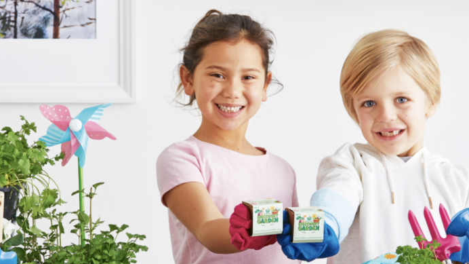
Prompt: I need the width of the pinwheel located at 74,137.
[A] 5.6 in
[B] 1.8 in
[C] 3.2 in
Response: A

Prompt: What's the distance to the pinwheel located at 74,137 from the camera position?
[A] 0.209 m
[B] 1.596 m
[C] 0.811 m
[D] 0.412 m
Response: B

